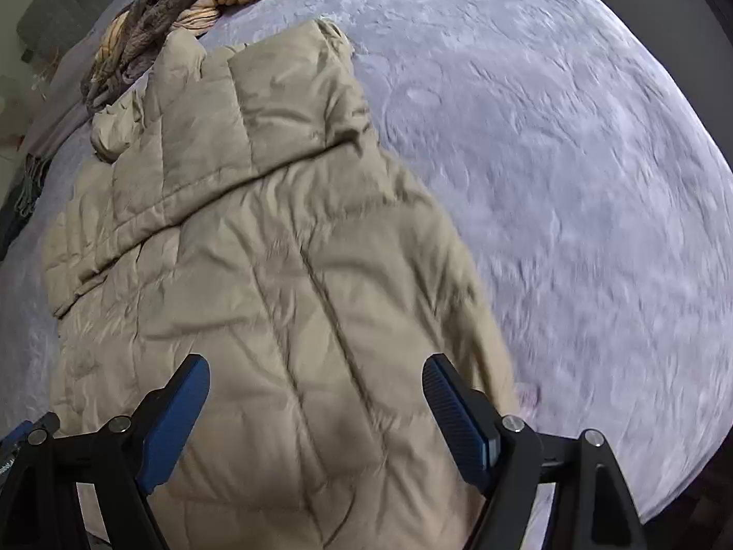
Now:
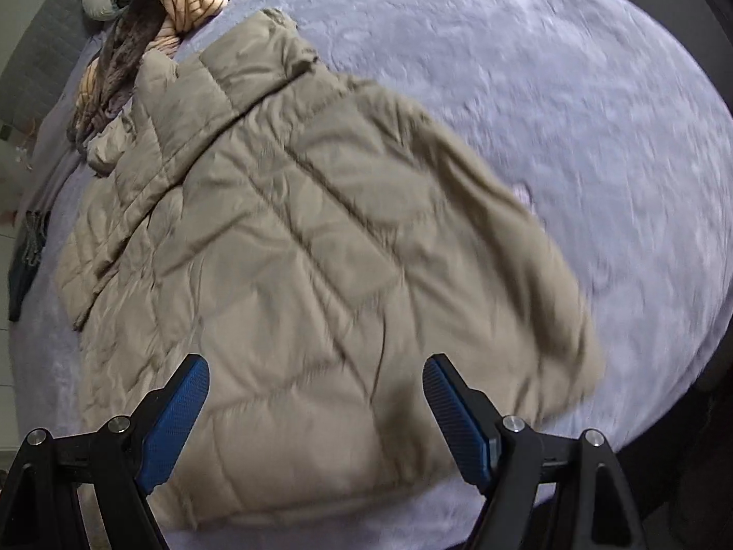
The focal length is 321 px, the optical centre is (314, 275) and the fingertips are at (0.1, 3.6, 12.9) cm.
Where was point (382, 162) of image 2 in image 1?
[406, 324]
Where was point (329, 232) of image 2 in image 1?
[326, 391]
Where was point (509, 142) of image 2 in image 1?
[546, 333]
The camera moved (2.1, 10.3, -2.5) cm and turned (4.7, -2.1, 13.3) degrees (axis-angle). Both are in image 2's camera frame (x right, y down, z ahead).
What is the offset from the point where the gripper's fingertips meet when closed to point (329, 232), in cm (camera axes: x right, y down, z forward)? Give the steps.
Same point in image 1: (326, 391)
Lens distortion: small
With the camera's turn undone = (326, 391) rotated by (-4.7, 2.1, -13.3) degrees = (369, 414)
Parallax in y = 414 − 232 = 182 px
Pixels from centre = 414 − 275 = 139 px
Depth = (focal length × move down − pixels from centre × move ahead) ÷ parallax = (321 × 10.3 − 139 × (-2.5)) ÷ 182 = (3306.3 − (-347.5)) ÷ 182 = 3653.8 ÷ 182 = 20.1 cm
Right of the camera = (x − centre x) × depth ÷ focal length = (329 − 314) × 20.1 ÷ 321 = 0.9 cm
Down from the camera = (y − centre y) × depth ÷ focal length = (232 − 275) × 20.1 ÷ 321 = -2.7 cm
From the fingertips = (right, down, depth) − fingertips = (0.9, -2.7, 20.1) − (0.1, 3.6, 12.9) = (0.8, -6.3, 7.2) cm
If I closed now, would that point be between the fingertips? no
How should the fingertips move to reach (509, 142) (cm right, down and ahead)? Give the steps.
Same point in image 1: (546, 333)
Lens distortion: too large to triangulate
Depth ≈ 17.3 cm
Right of the camera ≈ 13.2 cm
Down from the camera ≈ -9.0 cm
From the fingertips = (right, down, depth) − fingertips = (13.2, -9.0, 17.3) − (0.1, 3.6, 12.9) = (13.1, -12.6, 4.4) cm
If I closed now, would that point be between the fingertips? no
